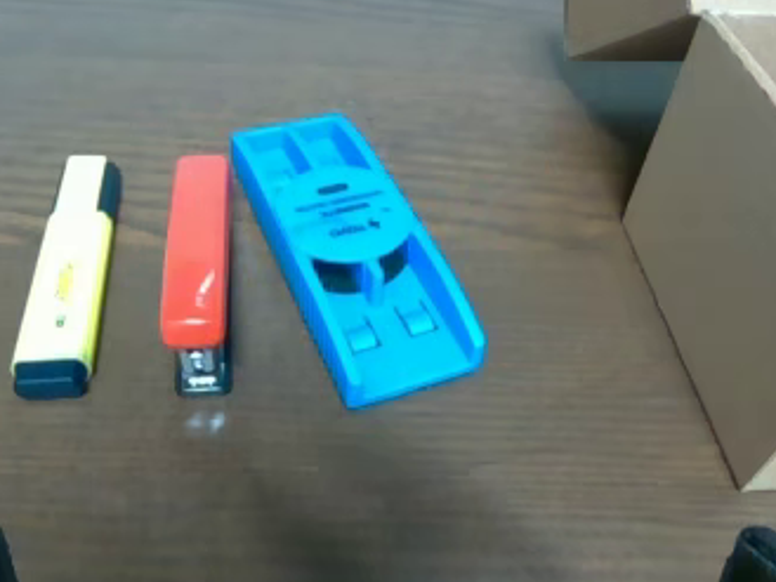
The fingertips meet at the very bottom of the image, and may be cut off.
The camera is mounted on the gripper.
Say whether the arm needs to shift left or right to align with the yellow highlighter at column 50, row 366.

left

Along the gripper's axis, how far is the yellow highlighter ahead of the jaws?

about 14.7 centimeters

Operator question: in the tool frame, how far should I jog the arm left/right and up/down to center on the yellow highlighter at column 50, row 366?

left: 10.3 centimeters, down: 6.0 centimeters

